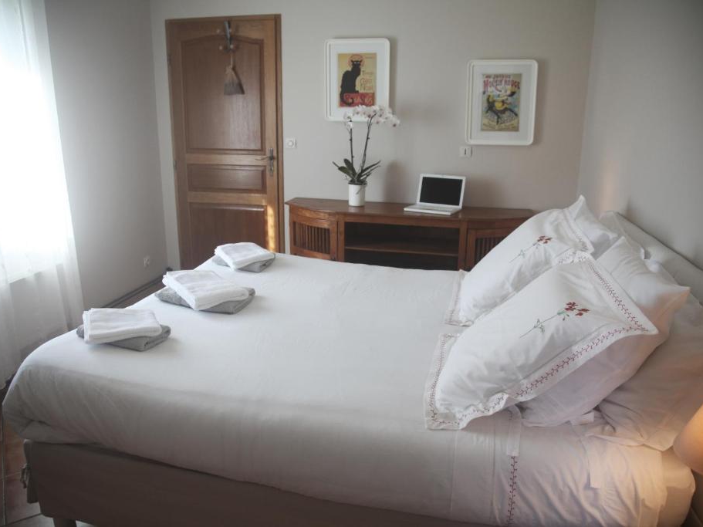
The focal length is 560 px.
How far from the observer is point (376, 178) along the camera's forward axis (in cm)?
423

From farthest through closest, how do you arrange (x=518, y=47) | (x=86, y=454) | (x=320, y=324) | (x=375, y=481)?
(x=518, y=47), (x=320, y=324), (x=86, y=454), (x=375, y=481)

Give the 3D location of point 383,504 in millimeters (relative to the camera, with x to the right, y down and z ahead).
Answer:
(86, 638, 1476)

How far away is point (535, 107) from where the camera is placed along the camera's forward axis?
3.84m

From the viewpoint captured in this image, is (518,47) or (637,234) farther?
(518,47)

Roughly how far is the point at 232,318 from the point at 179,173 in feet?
8.95

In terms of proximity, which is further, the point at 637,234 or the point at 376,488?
the point at 637,234

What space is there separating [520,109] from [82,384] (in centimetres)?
328

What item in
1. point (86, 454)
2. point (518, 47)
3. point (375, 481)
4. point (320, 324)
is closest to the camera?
point (375, 481)

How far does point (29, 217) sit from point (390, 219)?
2.16 meters

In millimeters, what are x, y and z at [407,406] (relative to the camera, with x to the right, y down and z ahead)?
(158, 400, 1559)

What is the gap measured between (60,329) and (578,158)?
3.54 metres

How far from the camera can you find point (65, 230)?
3.29 m

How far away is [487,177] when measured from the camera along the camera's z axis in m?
4.06

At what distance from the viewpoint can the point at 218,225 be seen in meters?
4.59

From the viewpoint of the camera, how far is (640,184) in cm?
246

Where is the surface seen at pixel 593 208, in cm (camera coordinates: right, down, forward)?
(147, -33, 337)

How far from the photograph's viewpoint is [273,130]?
432 centimetres

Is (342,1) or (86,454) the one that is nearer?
(86,454)

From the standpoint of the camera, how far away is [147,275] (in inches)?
178

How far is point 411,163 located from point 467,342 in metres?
2.65

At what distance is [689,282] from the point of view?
168 cm

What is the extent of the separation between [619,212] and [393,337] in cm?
149
